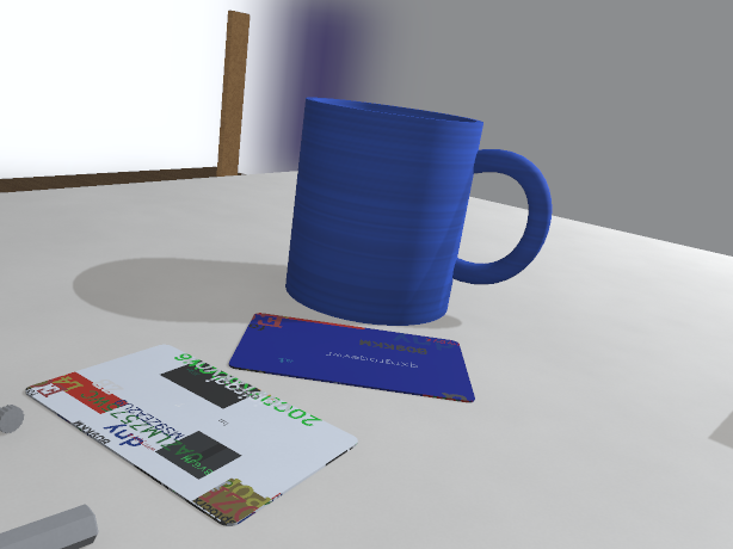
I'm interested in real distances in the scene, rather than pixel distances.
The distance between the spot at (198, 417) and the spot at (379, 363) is 7.7 centimetres.
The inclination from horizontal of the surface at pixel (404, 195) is 90°.
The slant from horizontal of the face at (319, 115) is 90°.
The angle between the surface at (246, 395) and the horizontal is 0°.
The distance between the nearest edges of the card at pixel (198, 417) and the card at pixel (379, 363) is 0.5 centimetres.
